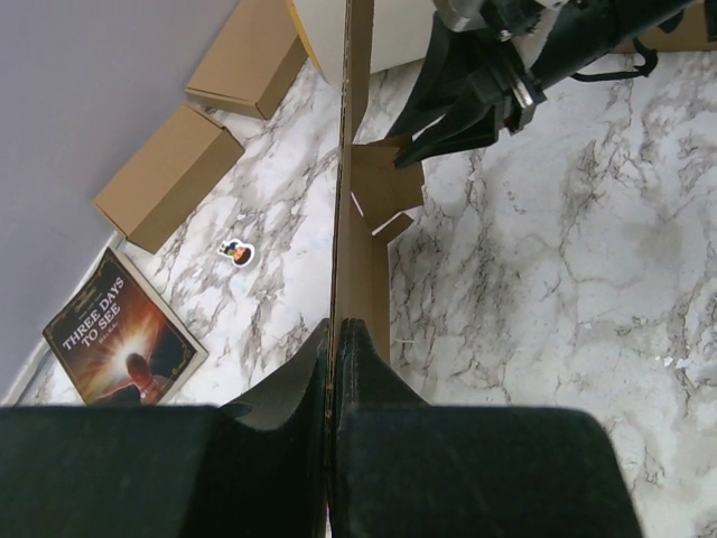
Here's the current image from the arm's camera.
Which one's further back, pixel (x=68, y=139) or pixel (x=436, y=374)?
(1) pixel (x=436, y=374) (2) pixel (x=68, y=139)
-> (2) pixel (x=68, y=139)
Guess how far pixel (x=657, y=185) is from the lens.
(1) 84.3 cm (2) 42.7 cm
-> (2) 42.7 cm
Tell me how far it is between pixel (x=68, y=139) and pixel (x=667, y=424).
(1) 39.1 cm (2) 68.7 cm (3) 22.3 cm
-> (2) 68.7 cm
Of pixel (x=650, y=271) and pixel (x=593, y=118), which has the smaller depth?
(1) pixel (x=650, y=271) (2) pixel (x=593, y=118)
-> (1) pixel (x=650, y=271)
depth of pixel (x=379, y=46)
(1) 23.2 cm (2) 11.6 cm (3) 46.5 cm
-> (3) 46.5 cm
If I'm looking through this camera, how far away is pixel (x=667, y=424)?
(1) 36.0 cm (2) 18.6 cm
-> (1) 36.0 cm
In the actual world, pixel (x=650, y=271) is how far from pixel (x=436, y=374)?
(1) 22.0 cm (2) 10.9 cm (3) 44.3 cm
-> (1) 22.0 cm
